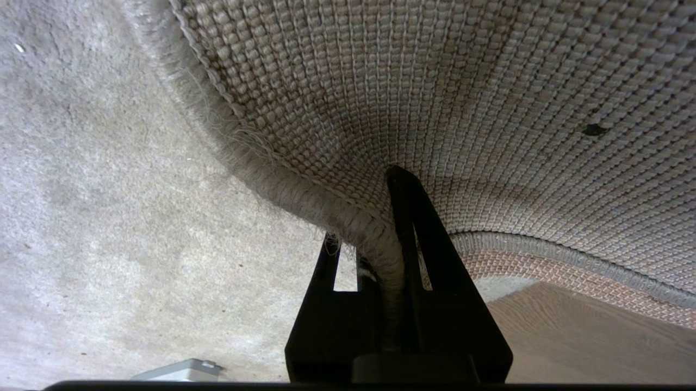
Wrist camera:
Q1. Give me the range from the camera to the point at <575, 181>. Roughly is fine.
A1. Roughly 6 in.

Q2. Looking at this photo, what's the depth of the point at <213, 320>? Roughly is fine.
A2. 16 in, roughly.

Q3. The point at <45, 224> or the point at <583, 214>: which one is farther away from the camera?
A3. The point at <45, 224>, I'd say.

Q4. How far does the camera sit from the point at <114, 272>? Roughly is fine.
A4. Its depth is about 13 in.

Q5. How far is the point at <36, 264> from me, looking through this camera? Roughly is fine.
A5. It's about 12 in away.

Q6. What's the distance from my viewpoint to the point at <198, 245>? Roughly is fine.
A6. 11 in from the camera.

